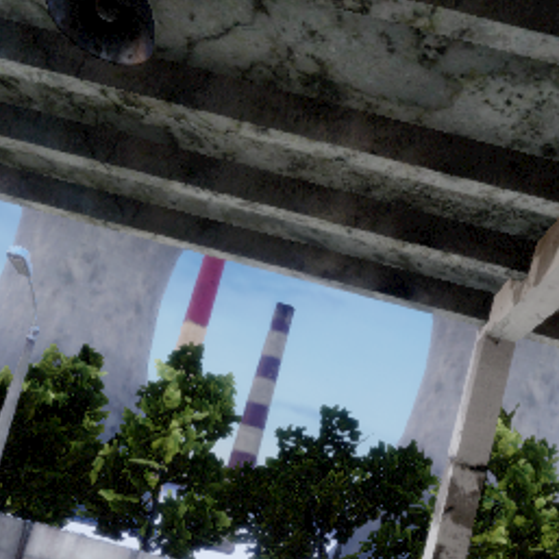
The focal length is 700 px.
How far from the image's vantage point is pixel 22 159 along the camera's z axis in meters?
7.06

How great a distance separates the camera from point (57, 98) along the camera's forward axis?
236 inches

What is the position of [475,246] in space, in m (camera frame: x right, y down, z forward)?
(1.59, -0.20, 5.83)

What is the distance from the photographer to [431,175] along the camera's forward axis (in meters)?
4.99

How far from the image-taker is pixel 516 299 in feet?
19.3

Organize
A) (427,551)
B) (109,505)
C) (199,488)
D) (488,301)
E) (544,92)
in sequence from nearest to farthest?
(544,92)
(427,551)
(488,301)
(109,505)
(199,488)

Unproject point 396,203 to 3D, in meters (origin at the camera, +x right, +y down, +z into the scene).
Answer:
(0.96, -0.54, 5.94)

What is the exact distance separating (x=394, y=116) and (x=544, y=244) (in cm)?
159

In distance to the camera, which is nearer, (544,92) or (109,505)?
(544,92)

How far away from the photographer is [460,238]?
5855 millimetres

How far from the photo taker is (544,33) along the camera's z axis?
3780mm

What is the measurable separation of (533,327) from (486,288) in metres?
0.72

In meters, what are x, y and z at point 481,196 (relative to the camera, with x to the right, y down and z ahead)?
(1.40, -0.51, 5.04)

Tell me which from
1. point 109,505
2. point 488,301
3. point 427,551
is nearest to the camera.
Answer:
point 427,551

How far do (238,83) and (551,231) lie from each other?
8.36ft

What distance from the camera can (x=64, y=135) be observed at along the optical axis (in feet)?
20.2

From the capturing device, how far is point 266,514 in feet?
68.4

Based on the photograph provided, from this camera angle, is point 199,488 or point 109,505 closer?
point 109,505

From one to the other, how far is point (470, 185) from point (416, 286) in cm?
197

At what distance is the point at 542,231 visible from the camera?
5712 millimetres

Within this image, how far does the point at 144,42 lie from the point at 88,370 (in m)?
31.6

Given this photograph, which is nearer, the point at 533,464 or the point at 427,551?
the point at 427,551

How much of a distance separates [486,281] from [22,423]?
59.5ft
